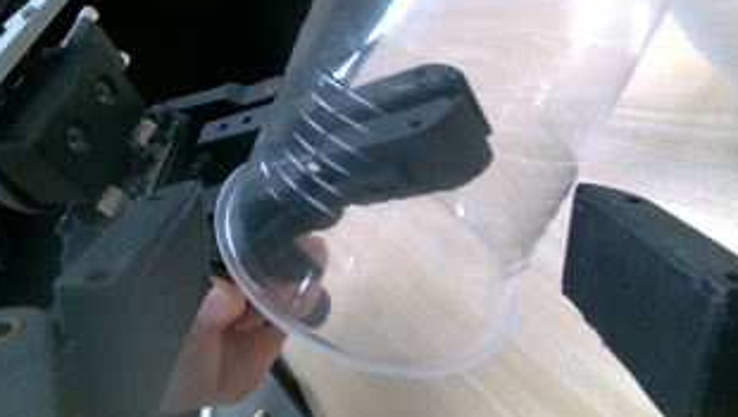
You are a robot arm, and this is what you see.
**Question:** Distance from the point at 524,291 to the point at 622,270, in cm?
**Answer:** 16.0 cm.

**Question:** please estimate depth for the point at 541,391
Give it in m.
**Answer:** 0.211 m.

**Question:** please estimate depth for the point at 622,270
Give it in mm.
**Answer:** 85 mm.

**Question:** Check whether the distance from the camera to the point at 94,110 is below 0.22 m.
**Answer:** Yep.

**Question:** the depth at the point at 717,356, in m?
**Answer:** 0.069 m.

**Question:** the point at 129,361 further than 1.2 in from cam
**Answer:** Yep.

